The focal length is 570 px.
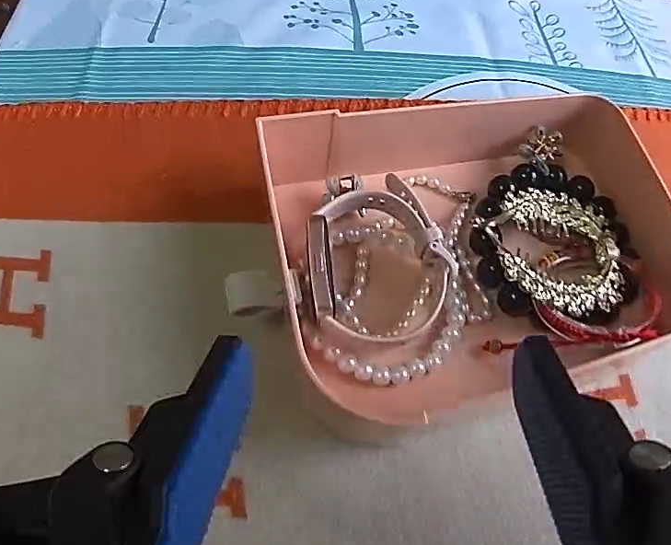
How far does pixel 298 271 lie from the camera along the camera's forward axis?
231 millimetres

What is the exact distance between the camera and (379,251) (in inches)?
9.93

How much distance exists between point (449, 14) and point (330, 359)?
0.246 meters

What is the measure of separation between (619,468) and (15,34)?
39.3 centimetres

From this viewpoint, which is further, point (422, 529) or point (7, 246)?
point (7, 246)

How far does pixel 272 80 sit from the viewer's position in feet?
0.990

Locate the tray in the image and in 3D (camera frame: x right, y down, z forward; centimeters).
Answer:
[667,203], at (15.1, -2.7, 22.5)

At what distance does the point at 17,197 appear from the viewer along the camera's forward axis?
25.6 centimetres

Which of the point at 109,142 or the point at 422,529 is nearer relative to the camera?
the point at 422,529

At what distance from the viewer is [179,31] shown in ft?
1.035

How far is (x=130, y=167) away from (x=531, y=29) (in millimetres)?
270

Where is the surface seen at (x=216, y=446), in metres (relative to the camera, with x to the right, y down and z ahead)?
(-0.021, 0.032, 0.097)

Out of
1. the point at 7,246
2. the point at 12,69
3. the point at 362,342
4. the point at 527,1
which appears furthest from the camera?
the point at 527,1

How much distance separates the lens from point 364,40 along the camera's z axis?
1.055ft

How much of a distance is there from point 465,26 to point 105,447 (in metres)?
0.336

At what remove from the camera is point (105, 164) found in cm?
26.8

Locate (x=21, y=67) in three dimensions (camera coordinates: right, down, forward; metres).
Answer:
(-0.199, -0.118, 0.296)

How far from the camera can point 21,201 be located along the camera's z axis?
255 mm
